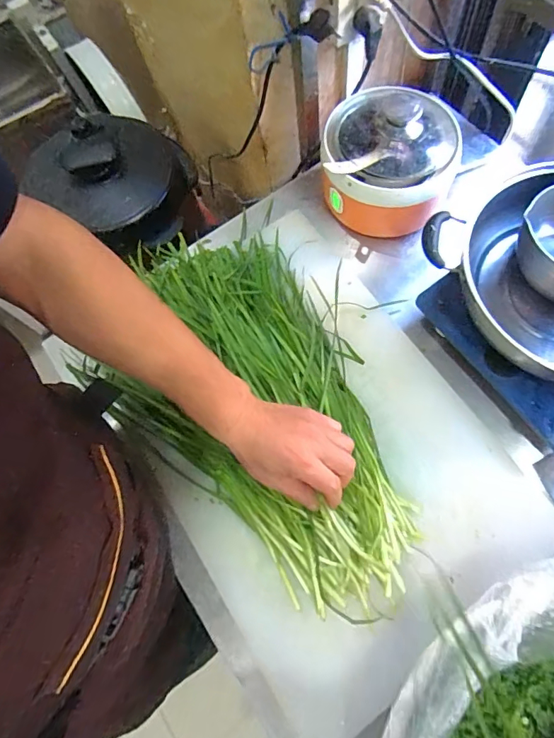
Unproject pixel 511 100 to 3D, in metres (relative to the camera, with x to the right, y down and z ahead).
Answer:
(0.341, -0.389, 0.596)

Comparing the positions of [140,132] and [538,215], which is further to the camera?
[140,132]

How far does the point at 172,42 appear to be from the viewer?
0.71m

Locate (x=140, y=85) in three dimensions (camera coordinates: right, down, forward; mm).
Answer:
(-355, -744, 1148)

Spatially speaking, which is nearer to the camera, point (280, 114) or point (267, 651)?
point (267, 651)

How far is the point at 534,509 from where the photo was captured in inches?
20.47

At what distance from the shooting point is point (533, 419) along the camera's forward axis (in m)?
0.53

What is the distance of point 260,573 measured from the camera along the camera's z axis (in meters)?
0.55

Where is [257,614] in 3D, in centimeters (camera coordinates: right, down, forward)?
(-1.7, 26.0, 54.5)

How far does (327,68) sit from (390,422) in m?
0.49

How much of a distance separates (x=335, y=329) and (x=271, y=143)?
0.32 m

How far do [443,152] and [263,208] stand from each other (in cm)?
28.0

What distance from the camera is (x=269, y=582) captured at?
1.788 feet

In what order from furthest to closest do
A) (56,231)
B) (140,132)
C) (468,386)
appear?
1. (140,132)
2. (468,386)
3. (56,231)

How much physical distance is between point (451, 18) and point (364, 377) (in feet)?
1.82

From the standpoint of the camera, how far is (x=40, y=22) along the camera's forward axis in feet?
3.07

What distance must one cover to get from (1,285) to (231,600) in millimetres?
402

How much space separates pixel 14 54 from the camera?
932 mm

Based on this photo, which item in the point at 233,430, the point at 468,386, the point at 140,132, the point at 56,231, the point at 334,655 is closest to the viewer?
the point at 56,231

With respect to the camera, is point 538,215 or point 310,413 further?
point 538,215

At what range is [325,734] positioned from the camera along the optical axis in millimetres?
512

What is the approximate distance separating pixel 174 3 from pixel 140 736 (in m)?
1.41

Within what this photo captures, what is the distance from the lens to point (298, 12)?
478mm
